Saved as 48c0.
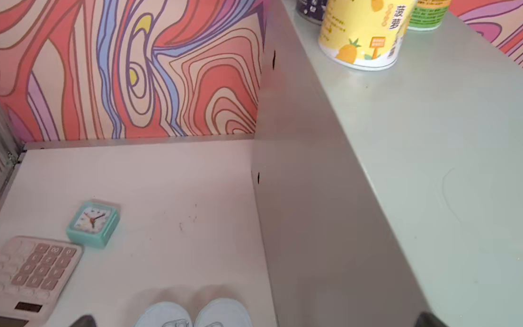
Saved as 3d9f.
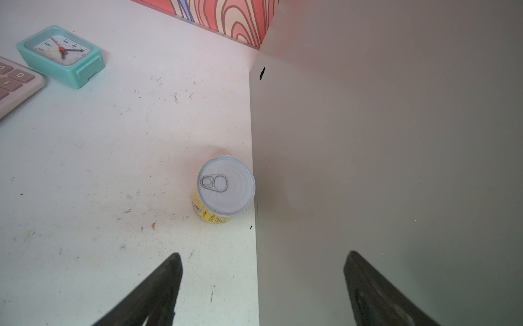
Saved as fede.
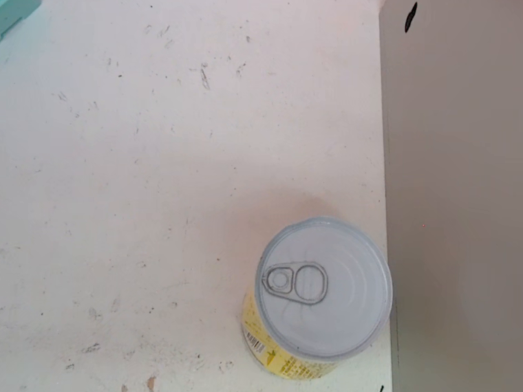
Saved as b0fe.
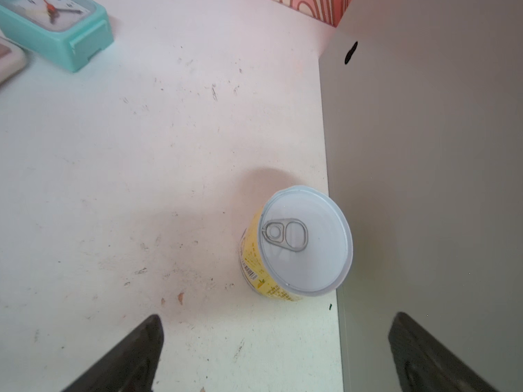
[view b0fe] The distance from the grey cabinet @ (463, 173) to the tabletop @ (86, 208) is 25.7 centimetres.
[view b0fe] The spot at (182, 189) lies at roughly 21.4 centimetres from the camera.
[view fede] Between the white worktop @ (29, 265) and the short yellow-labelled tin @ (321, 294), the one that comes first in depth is the short yellow-labelled tin.
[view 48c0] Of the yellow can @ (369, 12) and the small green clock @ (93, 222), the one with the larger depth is the small green clock.
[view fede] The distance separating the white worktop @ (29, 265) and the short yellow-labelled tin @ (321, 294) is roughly 15.9 centimetres.
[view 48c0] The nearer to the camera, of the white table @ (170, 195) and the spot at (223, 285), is the spot at (223, 285).
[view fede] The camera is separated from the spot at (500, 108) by 20.1 centimetres.
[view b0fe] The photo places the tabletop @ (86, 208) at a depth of 18.8 centimetres.
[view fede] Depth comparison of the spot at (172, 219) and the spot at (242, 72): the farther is the spot at (242, 72).
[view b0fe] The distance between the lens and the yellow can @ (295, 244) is 16.1 centimetres.
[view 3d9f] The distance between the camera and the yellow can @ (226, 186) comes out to 22.9 centimetres.
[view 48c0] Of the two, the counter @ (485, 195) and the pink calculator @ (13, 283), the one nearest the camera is the counter.
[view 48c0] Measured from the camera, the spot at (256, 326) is 46.7 centimetres away.
